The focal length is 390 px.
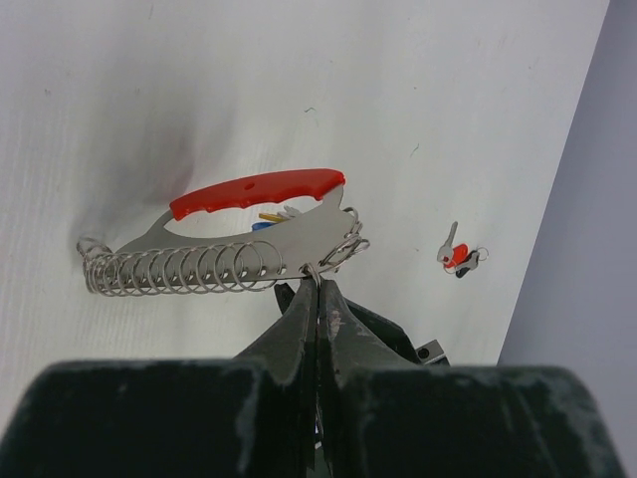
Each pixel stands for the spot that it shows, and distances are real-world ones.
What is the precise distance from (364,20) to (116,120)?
0.672 feet

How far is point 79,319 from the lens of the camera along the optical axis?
23.2 centimetres

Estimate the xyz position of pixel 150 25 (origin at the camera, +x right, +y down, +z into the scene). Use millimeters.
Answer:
(-98, -120, 216)

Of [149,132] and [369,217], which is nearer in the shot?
[149,132]

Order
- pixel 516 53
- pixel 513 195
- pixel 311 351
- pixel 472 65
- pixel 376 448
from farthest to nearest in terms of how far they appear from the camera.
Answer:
pixel 513 195, pixel 516 53, pixel 472 65, pixel 311 351, pixel 376 448

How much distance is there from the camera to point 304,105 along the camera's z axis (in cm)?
29.3

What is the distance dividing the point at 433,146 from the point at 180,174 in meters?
0.26

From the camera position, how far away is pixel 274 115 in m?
0.28

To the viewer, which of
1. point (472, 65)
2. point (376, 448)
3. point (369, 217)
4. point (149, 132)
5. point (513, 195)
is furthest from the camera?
point (513, 195)

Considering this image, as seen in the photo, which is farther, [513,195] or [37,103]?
[513,195]

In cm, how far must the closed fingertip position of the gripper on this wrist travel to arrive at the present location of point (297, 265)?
1.8

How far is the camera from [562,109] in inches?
22.80

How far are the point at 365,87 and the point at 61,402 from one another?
13.05 inches

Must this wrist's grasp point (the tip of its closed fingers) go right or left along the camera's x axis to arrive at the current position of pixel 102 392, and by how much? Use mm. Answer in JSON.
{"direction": "left", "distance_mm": 16}

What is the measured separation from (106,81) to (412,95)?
25.9cm

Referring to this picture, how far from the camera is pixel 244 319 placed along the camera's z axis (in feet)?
1.01

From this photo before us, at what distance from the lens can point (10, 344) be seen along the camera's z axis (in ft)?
0.70

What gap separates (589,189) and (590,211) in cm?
3.6

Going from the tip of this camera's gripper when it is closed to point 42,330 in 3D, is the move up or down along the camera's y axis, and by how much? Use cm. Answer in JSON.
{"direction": "down", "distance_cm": 3.4}

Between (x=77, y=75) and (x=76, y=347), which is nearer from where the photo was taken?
(x=77, y=75)

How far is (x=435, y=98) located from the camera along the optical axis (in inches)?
15.18

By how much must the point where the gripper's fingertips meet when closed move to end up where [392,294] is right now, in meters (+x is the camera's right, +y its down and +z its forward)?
(0.076, 0.042, 0.275)

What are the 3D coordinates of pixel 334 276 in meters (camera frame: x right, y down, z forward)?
(0.009, 0.035, 0.359)

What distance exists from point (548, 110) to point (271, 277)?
55.6 cm

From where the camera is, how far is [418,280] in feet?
1.47

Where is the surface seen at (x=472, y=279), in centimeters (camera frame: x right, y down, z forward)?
(20.3, 5.7, 53.3)

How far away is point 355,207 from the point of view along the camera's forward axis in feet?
1.17
